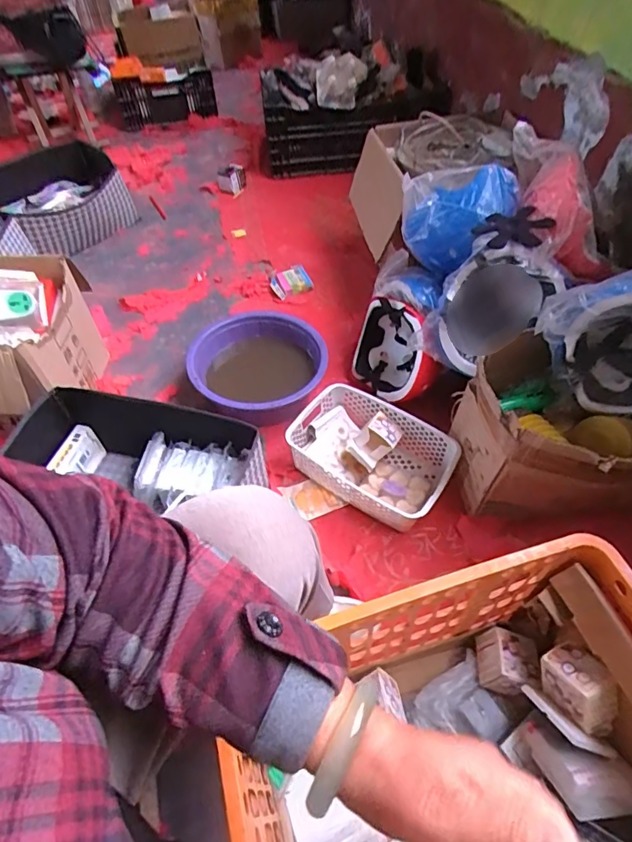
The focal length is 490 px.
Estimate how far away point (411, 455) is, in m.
0.887
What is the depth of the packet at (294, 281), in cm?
135.3
